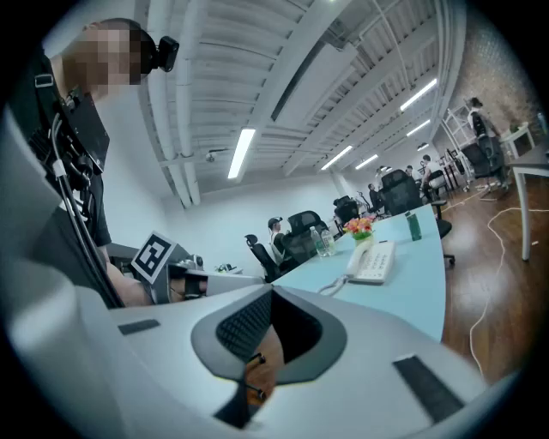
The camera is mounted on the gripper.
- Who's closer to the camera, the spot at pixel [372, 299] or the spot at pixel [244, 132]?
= spot at pixel [372, 299]
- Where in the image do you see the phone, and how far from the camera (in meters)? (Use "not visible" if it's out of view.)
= [373, 263], 0.39m
